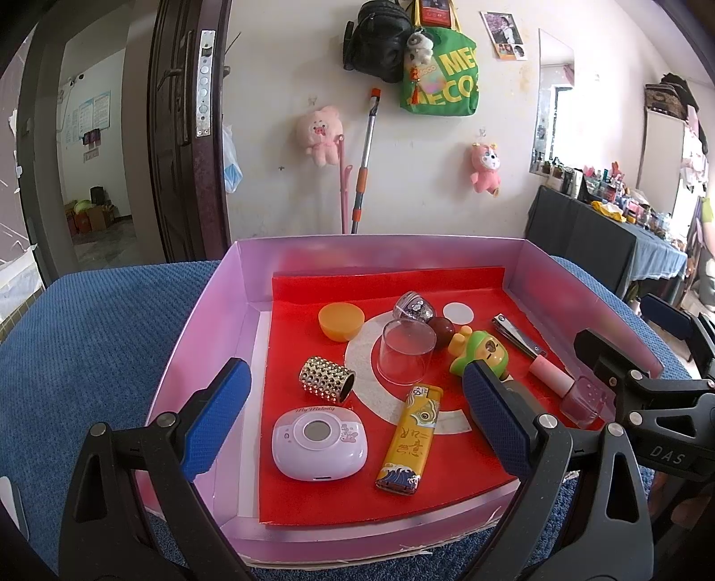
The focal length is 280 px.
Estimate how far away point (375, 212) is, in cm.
118.5
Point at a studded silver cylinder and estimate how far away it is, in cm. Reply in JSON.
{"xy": [324, 378], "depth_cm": 16.5}
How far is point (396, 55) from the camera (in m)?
0.713
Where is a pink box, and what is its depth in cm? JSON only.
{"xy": [229, 321], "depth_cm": 20.0}
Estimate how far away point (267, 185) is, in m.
1.083
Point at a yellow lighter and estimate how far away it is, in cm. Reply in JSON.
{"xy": [401, 473], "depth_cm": 11.9}
